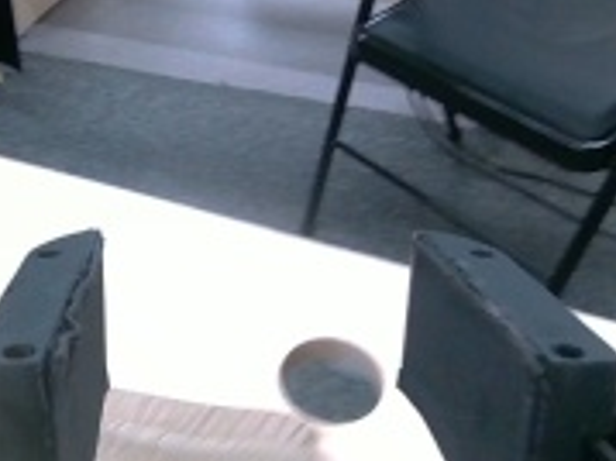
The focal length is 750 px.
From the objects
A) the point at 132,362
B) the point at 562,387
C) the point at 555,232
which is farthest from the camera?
the point at 555,232

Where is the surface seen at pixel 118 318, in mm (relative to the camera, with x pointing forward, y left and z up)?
(379, 99, -46)

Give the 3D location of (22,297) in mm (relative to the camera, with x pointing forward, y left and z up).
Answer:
(81, 32, -8)

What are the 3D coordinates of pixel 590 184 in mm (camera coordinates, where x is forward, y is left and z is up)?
(1489, -514, 85)

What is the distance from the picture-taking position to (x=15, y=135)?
1506mm

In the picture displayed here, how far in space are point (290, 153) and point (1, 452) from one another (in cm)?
146.5

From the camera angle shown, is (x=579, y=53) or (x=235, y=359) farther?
(x=579, y=53)

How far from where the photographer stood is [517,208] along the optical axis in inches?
56.22

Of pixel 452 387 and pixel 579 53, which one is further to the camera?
pixel 579 53

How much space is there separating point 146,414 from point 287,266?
0.388 feet

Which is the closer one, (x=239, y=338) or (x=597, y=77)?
(x=239, y=338)

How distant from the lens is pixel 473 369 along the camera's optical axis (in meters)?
0.09

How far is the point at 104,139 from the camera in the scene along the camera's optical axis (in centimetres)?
151.8

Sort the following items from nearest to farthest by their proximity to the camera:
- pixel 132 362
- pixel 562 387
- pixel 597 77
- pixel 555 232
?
1. pixel 562 387
2. pixel 132 362
3. pixel 597 77
4. pixel 555 232

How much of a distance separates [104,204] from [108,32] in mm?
1444

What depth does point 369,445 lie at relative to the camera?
338 mm

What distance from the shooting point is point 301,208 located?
1405 mm

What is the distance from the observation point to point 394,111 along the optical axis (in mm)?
1630

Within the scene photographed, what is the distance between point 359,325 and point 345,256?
1.93 inches

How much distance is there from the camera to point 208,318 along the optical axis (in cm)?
38.3

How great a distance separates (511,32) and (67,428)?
1063mm

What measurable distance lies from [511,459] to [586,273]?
1.31 m

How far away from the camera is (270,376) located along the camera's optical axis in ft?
1.18
